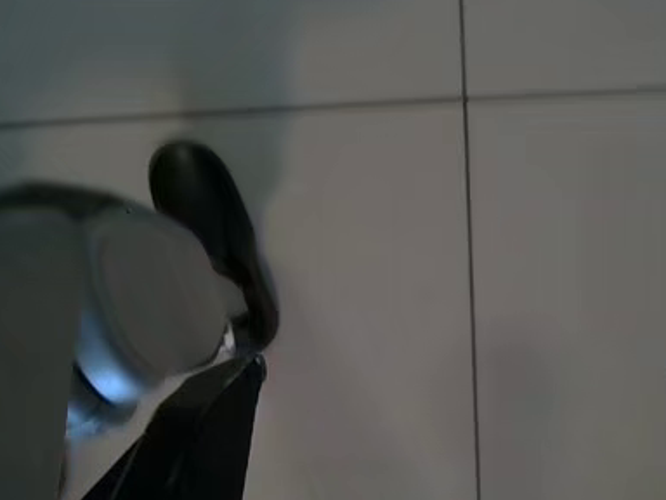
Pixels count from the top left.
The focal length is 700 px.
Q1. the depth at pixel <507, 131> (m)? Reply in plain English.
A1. Relative to the camera, pixel <507, 131> sits at a depth of 0.65m.

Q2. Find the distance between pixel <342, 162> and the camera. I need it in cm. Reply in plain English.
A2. The camera is separated from pixel <342, 162> by 65cm.

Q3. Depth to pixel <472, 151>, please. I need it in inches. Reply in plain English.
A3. The camera sees pixel <472, 151> at a depth of 26in.

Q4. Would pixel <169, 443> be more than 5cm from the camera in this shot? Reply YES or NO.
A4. YES

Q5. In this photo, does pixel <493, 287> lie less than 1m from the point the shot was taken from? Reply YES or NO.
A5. YES

